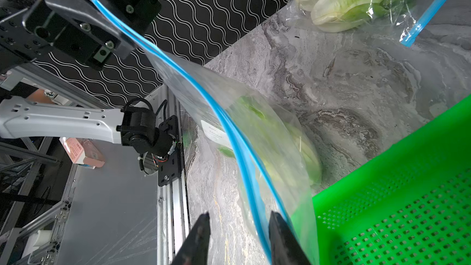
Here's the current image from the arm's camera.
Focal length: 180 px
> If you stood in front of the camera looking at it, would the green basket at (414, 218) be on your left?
Yes
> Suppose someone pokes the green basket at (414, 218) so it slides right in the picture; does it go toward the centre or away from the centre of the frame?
Away from the centre
